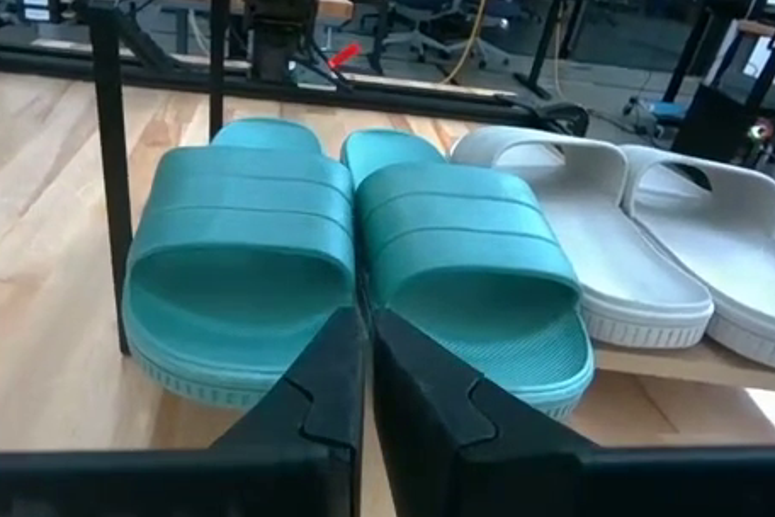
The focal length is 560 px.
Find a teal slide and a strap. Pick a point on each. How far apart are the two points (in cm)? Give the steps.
Teal slide: pixel (238, 283), depth ≈ 23.7 cm
Strap: pixel (593, 164), depth ≈ 36.6 cm
Offset across the image ≈ 22.6 cm
Depth offset = 36.6 − 23.7 = 12.9 cm
Distance = √(offset across the image² + depth offset²) = √(22.6² + 12.9²) = 26.0 cm
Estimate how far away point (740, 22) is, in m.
3.282
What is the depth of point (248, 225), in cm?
23.8
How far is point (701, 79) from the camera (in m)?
3.852
